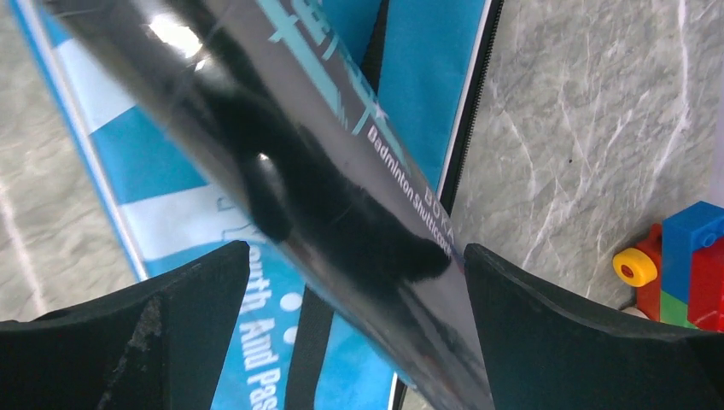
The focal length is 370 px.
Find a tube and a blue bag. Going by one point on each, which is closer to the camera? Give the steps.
Tube: at (237, 68), depth: about 10.5 cm
Blue bag: at (302, 365), depth: about 22.3 cm
Compare the depths: 10.5 < 22.3
Answer: tube
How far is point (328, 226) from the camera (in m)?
0.127
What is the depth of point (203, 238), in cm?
17.3
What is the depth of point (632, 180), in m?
0.262
